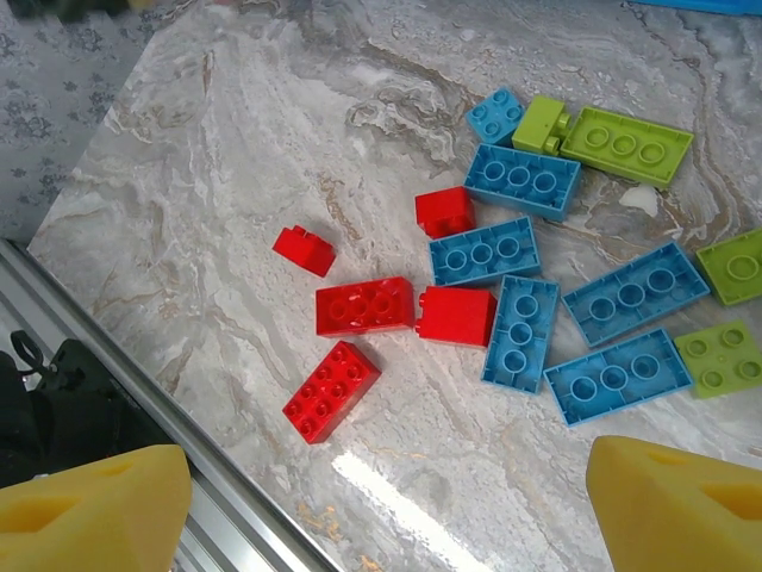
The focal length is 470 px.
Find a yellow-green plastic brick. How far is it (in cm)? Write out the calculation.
Location: (631, 148)
Endpoints: (571, 130), (680, 162)
Apparent size = sqrt((680 - 571)^2 + (162 - 130)^2) = 114 px
Real size: about 6.4 cm
Depth = focal length * real size / apparent size = 470 * 6.4 / 114 = 26.4 cm
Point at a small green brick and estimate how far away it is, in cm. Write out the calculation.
Location: (720, 354)
Endpoints: (712, 327), (731, 391)
Apparent size = sqrt((731 - 712)^2 + (391 - 327)^2) = 67 px
Real size: about 3.1 cm
Depth = focal length * real size / apparent size = 470 * 3.1 / 67 = 21.7 cm
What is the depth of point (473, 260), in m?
0.28
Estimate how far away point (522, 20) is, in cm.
33.1
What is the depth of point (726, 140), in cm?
26.2
